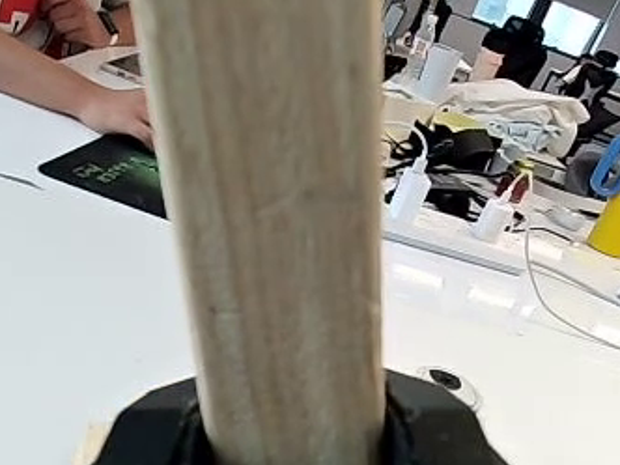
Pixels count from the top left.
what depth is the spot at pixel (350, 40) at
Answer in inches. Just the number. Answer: 2.6
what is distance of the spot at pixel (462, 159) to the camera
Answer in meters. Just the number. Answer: 1.205
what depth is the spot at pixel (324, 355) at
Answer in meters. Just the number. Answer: 0.068
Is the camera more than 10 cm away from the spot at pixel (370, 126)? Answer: no
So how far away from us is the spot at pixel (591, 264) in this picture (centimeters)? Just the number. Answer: 92.3
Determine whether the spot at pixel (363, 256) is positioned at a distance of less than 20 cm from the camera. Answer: yes
